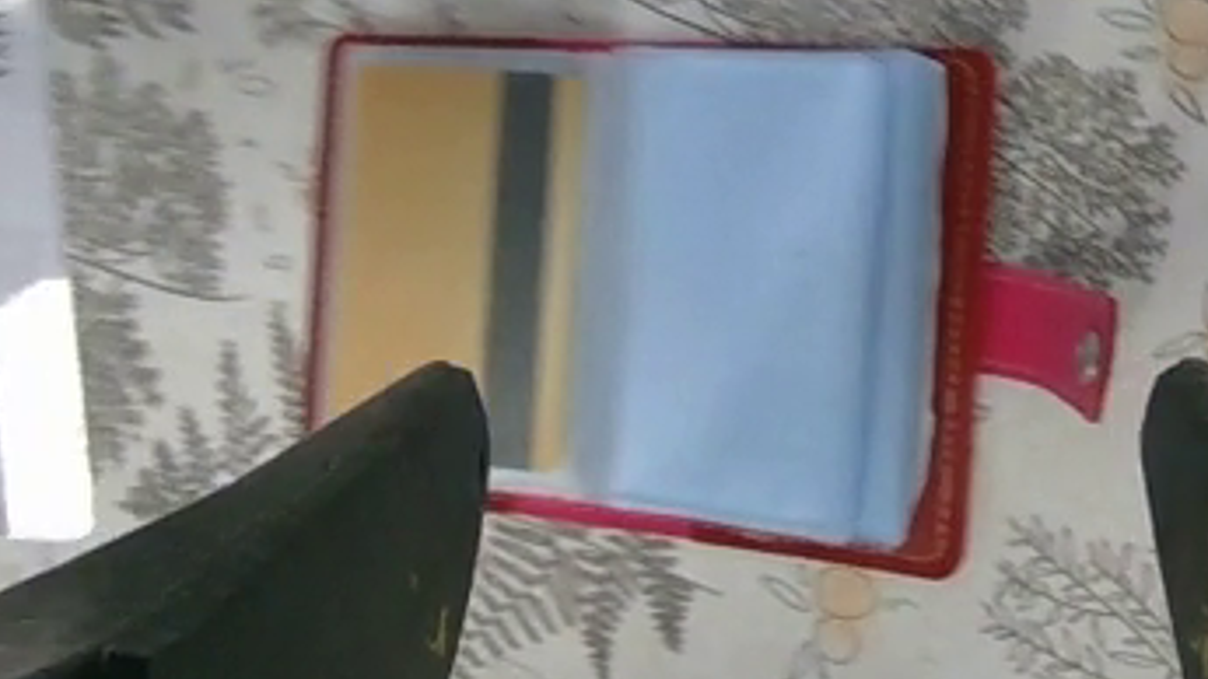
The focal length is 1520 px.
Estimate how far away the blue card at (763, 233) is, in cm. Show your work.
True size ~ 9.5 cm
Opposite edges: (744, 526), (775, 54)
Size in the image = sqrt((775 - 744)**2 + (526 - 54)**2) = 473 px
Distance from the camera = focal length * true size / size in the image = 1520 * 9.5 / 473 = 30.5 cm
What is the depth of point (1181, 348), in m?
0.285
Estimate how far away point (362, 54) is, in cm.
33.7
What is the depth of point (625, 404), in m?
0.318
